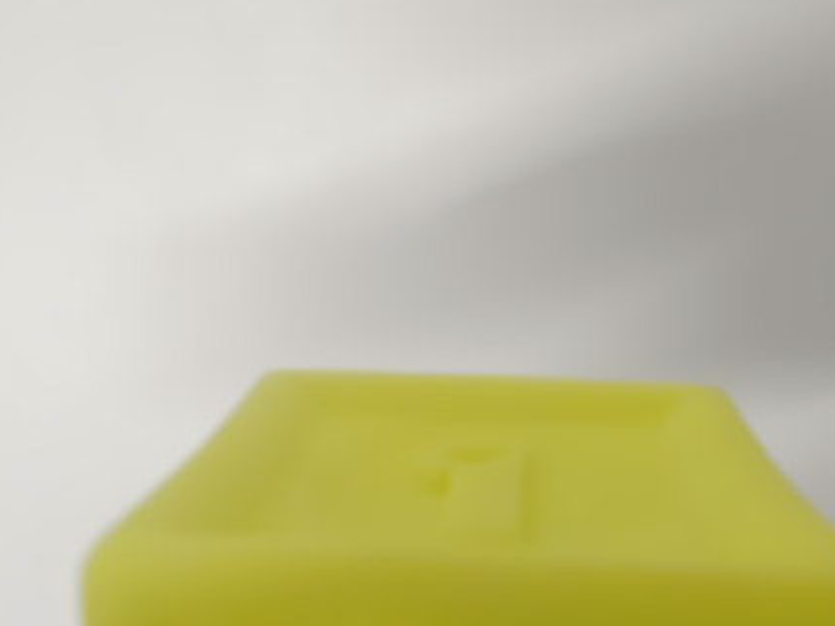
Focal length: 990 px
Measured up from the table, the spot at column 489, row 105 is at 0.0 cm.
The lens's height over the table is 22.9 cm.
